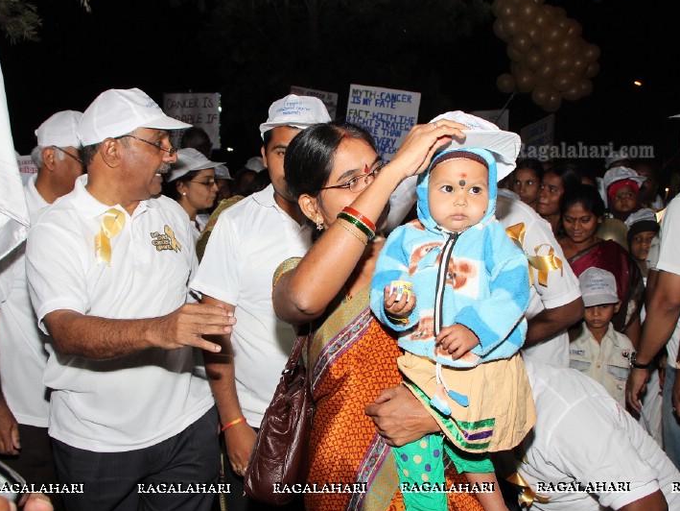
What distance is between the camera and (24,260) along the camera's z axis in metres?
3.40

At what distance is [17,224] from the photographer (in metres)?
2.58

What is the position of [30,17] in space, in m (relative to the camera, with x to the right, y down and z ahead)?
(-2.18, -1.67, 4.73)

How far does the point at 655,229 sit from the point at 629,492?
4.12 m

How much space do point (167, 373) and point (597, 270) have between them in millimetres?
2945

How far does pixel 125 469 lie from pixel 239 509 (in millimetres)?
581

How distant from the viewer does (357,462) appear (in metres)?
2.02

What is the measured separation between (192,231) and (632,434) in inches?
93.5

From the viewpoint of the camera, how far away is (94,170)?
318cm

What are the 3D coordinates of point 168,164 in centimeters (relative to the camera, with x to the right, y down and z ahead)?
(-86, -45, 338)

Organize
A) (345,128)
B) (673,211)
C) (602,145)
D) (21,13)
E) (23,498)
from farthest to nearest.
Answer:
(602,145) > (21,13) > (673,211) > (345,128) > (23,498)

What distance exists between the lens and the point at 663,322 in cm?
386

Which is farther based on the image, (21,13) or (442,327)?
(21,13)

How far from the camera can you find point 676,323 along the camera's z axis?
3889mm

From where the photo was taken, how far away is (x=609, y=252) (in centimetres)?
481

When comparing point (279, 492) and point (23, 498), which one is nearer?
point (23, 498)

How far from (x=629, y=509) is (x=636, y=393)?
79.5 inches

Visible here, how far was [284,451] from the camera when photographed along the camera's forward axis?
212 cm

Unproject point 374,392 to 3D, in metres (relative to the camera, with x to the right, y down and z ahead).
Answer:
(0.11, 0.42, 2.06)

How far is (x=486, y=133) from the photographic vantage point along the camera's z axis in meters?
2.10

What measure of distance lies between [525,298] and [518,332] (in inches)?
4.6

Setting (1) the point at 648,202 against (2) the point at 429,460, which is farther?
(1) the point at 648,202

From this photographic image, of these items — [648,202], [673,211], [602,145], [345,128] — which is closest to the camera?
[345,128]
